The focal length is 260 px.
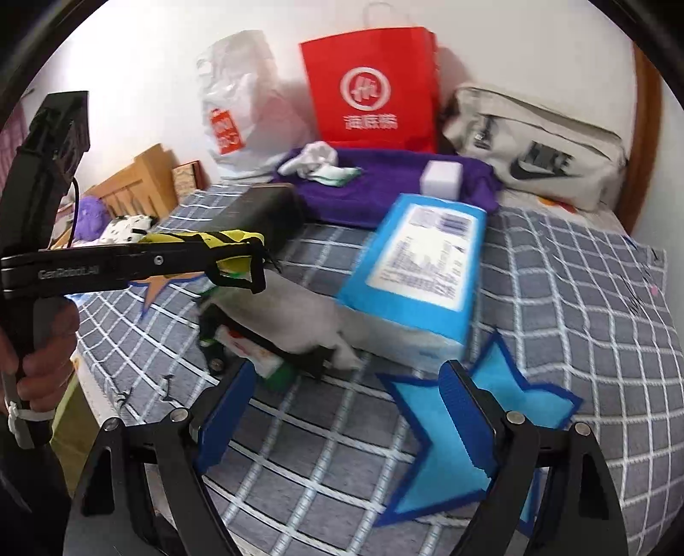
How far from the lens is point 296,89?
1.584ft

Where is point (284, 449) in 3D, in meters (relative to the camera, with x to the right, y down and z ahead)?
(-0.045, 0.113, 0.160)

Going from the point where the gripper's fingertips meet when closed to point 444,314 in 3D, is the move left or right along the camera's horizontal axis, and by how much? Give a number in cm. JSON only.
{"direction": "right", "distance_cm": 5.9}

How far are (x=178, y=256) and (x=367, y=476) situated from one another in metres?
0.181

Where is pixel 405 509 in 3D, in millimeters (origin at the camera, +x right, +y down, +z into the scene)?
(36, 136, 119)

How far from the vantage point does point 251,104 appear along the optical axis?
36.7cm

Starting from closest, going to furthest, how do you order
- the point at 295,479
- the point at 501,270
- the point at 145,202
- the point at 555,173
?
the point at 295,479 < the point at 501,270 < the point at 555,173 < the point at 145,202

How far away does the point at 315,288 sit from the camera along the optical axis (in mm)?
262

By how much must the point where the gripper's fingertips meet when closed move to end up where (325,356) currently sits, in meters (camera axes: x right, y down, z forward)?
(-0.017, 0.010, 0.054)

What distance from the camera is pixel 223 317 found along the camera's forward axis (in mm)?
199

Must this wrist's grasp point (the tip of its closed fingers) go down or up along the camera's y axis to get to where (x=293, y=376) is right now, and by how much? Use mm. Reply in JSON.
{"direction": "down", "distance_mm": 30}

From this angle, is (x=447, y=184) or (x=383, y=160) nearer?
(x=447, y=184)

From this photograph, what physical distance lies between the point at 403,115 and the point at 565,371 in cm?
43.8

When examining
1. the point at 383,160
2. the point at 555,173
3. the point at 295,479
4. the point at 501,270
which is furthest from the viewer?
the point at 383,160

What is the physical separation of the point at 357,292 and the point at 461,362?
9.9 centimetres

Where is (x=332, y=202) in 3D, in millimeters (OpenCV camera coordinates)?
(-19, -109, 313)

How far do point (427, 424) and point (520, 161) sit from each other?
411 mm

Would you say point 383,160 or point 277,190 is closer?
point 277,190

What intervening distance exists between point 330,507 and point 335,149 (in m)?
0.535

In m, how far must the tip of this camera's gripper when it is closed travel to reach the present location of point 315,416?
0.075

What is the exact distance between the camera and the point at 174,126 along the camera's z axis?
65.9 cm

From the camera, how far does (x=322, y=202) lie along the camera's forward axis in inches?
12.53

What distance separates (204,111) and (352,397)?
23.49 inches

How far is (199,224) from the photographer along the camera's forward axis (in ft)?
1.355

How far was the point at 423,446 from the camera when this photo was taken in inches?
5.85

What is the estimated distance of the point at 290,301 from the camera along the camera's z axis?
0.211 meters

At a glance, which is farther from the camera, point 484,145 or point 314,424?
point 484,145
